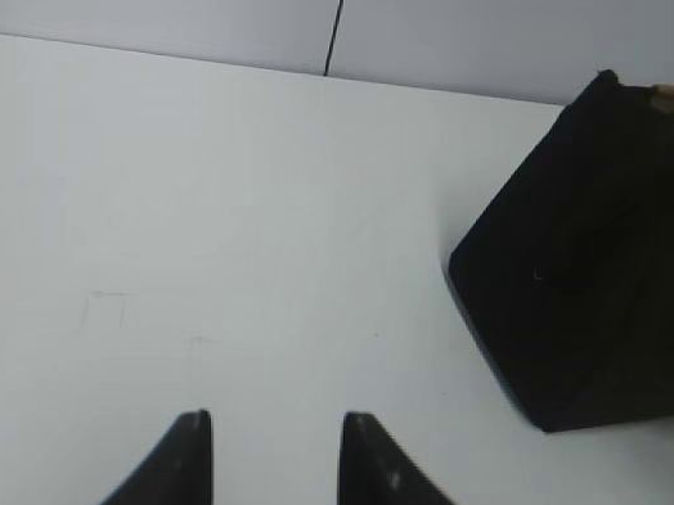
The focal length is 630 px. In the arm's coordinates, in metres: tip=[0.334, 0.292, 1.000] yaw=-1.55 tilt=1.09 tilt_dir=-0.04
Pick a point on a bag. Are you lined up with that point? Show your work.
Bag: at (571, 269)
Going straight down, the gripper lands: below the image
Error right in the image ≈ 0.195 m
Error up in the image ≈ 0.207 m
Image right, in the arm's axes = (cos(yaw), sin(yaw)) = (cos(-1.55), sin(-1.55)) = (0.021, -1.000)
Image up, in the arm's axes = (-sin(yaw), cos(yaw)) = (1.000, 0.021)
Move = error right * image right + error up * image up = 0.195 * (0.021, -1.000) + 0.207 * (1.000, 0.021) = (0.211, -0.191) m
New position = tip + move = (0.334, 0.292) + (0.211, -0.191) = (0.545, 0.101) m
Distance to move = sqrt(0.211^2 + (-0.191)^2) = 0.285 m
Lined up (within 0.02 m)? 0.285 >= 0.02, so no
